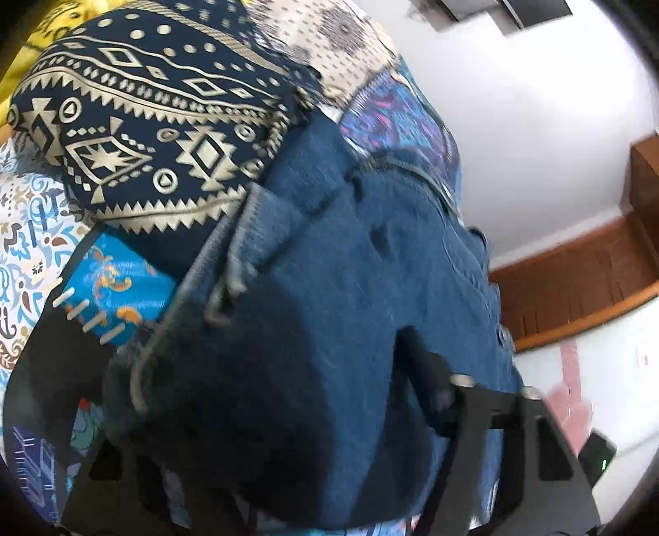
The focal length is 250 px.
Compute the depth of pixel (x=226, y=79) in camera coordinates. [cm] It's 12.8 cm away.
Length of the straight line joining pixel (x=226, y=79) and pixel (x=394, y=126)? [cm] About 28.9 cm apart.
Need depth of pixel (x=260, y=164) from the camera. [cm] About 12.5 cm.
